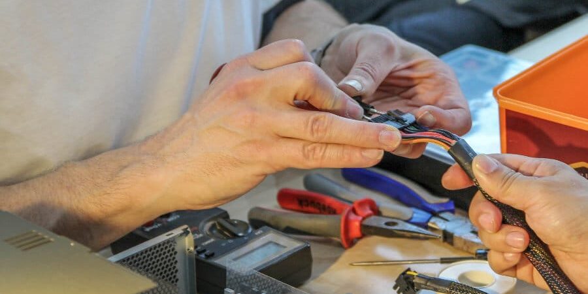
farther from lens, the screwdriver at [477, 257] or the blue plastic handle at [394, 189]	the blue plastic handle
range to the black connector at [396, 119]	92.4 cm
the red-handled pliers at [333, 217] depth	102.4 cm
